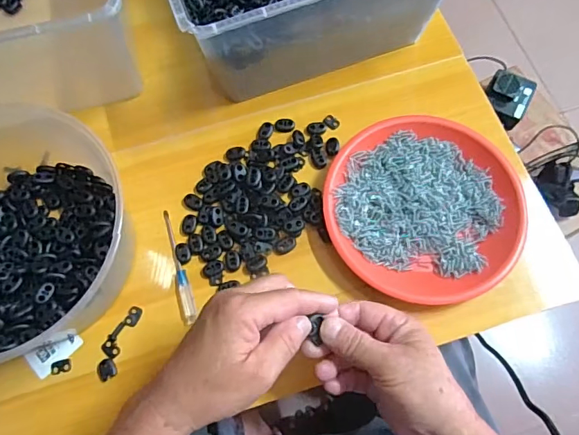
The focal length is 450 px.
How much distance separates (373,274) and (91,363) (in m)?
0.281

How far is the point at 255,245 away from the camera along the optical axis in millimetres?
456

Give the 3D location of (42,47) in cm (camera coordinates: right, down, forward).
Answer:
(-29.1, -20.0, 53.2)

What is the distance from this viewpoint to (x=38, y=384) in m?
0.423

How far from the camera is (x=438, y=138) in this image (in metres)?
0.484

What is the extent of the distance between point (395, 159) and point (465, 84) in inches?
5.69

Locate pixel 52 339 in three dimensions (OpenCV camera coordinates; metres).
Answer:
(-0.228, 0.117, 0.434)

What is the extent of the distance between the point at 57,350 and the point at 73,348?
0.015 m

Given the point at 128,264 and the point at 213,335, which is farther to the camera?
the point at 128,264

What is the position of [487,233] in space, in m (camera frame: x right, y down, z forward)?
(0.197, 0.016, 0.451)

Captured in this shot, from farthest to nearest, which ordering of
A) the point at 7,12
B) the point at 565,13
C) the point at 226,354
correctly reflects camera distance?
the point at 565,13
the point at 7,12
the point at 226,354

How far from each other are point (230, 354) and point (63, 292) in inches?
8.14

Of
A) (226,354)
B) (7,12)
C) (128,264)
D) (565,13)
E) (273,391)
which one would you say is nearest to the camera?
(226,354)

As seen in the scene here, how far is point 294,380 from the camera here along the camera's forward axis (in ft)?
1.368

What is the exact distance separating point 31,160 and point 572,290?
1.867 ft

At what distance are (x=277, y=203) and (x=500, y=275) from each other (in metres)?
0.226

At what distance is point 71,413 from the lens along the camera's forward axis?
41.3 centimetres

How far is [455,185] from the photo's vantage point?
0.464 metres

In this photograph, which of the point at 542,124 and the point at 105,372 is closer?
the point at 105,372

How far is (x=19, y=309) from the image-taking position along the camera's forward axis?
0.406 m

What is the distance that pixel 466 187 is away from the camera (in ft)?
1.523

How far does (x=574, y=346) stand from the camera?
0.890 metres

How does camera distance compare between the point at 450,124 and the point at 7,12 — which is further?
the point at 7,12
